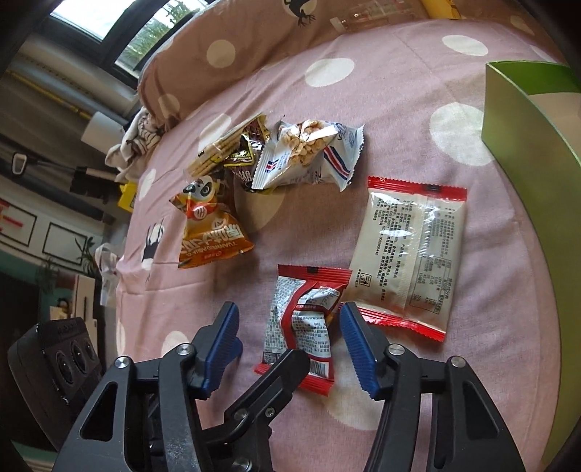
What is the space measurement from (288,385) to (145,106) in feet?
2.304

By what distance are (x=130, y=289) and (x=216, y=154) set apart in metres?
0.286

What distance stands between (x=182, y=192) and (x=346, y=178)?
5.75 inches

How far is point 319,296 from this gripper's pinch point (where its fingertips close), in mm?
19

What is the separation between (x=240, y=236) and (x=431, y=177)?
15.9cm

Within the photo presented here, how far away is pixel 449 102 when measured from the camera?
0.134 meters

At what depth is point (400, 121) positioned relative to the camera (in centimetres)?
15.7

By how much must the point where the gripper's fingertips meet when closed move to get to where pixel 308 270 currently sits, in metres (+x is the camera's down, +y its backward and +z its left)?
(-0.021, -0.025, -0.012)

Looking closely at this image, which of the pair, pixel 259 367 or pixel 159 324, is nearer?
pixel 259 367

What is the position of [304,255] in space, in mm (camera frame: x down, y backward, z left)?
(5, -172, -12)

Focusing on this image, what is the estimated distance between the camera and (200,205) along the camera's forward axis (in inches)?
7.12

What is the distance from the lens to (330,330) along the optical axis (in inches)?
5.59

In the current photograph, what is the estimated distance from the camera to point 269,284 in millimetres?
180

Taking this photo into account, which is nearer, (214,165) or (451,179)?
(451,179)

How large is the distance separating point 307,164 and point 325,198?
3.7 centimetres

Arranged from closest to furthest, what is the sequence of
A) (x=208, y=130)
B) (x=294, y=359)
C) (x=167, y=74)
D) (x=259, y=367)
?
1. (x=294, y=359)
2. (x=259, y=367)
3. (x=208, y=130)
4. (x=167, y=74)

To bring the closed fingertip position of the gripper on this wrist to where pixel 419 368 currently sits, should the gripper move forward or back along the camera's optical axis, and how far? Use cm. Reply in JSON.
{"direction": "back", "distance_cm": 6.7}

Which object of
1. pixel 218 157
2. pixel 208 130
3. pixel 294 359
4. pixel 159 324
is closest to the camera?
pixel 294 359

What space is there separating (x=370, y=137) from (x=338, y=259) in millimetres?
111

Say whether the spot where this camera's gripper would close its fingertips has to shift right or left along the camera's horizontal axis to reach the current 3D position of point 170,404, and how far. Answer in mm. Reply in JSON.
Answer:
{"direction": "left", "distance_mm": 37}

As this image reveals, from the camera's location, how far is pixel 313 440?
0.382ft

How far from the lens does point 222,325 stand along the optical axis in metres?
0.095

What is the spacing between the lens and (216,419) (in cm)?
16.1

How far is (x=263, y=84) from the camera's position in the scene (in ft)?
0.949

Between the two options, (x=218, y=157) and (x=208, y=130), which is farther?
(x=208, y=130)

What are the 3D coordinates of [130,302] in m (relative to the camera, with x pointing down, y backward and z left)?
(0.088, -0.296, 0.261)

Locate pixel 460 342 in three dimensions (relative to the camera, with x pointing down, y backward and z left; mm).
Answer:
(56, -96, -102)
